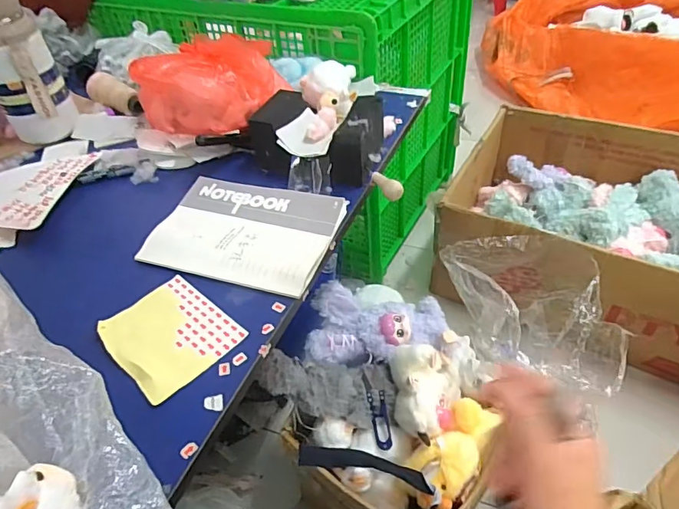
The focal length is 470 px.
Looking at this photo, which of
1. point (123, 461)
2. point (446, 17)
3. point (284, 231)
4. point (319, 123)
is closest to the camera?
point (123, 461)

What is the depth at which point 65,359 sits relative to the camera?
355 millimetres

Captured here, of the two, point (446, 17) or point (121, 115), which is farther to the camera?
point (446, 17)

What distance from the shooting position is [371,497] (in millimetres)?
648

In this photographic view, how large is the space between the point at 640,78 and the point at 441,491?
1.531 meters

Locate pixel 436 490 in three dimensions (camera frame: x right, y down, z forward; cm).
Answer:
(12.4, 30.1, 60.2)

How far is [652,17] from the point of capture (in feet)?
5.908

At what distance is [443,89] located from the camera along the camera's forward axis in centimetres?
118.1

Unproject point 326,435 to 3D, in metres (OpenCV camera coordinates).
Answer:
(-0.019, 0.257, 0.671)

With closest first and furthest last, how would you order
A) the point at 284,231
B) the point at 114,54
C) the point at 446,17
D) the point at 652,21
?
the point at 284,231 < the point at 114,54 < the point at 446,17 < the point at 652,21

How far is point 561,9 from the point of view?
2007 mm

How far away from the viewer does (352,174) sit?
58.4 centimetres

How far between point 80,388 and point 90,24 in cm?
96.5

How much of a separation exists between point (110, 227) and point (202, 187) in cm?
13.6

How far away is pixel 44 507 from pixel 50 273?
13.59 inches

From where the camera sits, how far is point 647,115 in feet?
4.918

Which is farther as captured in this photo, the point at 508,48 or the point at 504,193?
the point at 508,48

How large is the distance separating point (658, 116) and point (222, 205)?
1.496 m

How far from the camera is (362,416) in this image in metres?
0.660

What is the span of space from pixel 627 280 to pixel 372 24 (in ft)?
2.074

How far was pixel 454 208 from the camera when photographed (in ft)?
3.150

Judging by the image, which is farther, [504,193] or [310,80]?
[504,193]

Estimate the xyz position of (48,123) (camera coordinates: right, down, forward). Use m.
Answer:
(-0.433, -0.196, 0.704)
